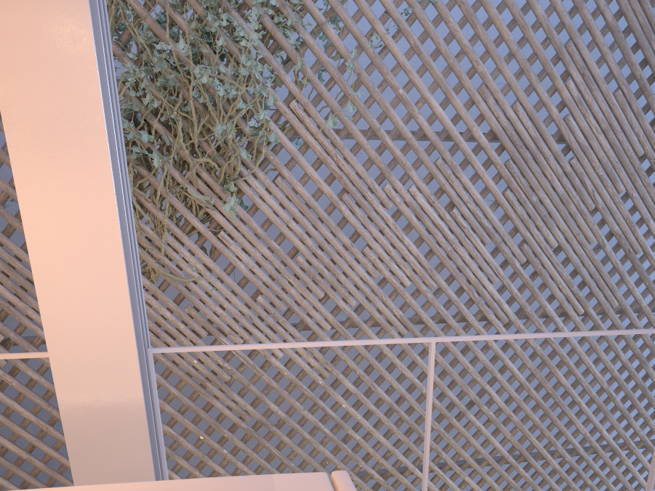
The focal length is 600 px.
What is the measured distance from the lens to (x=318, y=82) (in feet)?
9.13

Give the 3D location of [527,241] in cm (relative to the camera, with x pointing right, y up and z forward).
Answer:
(94, 1, 305)

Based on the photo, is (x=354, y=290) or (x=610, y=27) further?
(x=610, y=27)

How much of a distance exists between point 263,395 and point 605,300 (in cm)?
179

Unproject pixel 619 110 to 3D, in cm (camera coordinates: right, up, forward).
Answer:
(130, 55, 313)

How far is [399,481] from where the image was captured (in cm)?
296

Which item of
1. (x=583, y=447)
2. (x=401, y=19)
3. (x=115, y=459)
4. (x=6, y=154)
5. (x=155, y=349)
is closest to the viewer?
(x=115, y=459)

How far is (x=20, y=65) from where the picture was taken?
105 cm

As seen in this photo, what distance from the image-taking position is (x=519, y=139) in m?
3.02

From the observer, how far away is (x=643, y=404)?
14.8ft

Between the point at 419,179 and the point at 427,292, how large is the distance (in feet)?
1.53

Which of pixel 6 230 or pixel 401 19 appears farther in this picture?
pixel 401 19

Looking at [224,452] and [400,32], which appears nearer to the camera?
[224,452]

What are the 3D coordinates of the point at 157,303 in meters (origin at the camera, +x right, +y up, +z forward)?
(-0.71, -0.23, 2.61)

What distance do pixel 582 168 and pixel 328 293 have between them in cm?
131

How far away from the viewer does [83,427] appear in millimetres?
1051

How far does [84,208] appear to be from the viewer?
106cm

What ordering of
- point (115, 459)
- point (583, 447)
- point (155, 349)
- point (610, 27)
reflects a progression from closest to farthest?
point (115, 459) < point (155, 349) < point (610, 27) < point (583, 447)

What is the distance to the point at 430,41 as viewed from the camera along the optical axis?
13.9 ft

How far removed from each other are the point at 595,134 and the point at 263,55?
1.57 meters

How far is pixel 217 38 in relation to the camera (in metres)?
2.71

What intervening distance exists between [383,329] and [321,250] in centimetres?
47

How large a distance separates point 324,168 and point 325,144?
1.35 m
